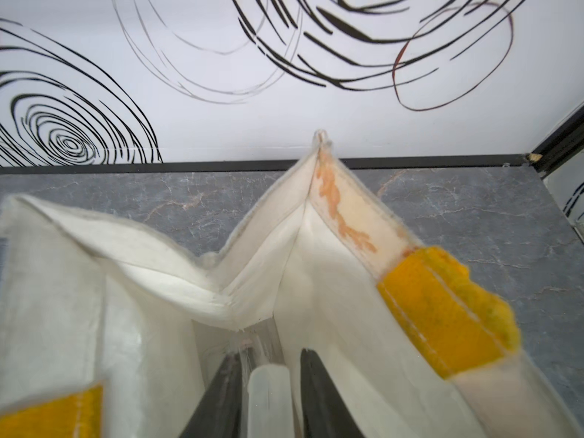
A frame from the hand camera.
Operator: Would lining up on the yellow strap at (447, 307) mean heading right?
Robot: yes
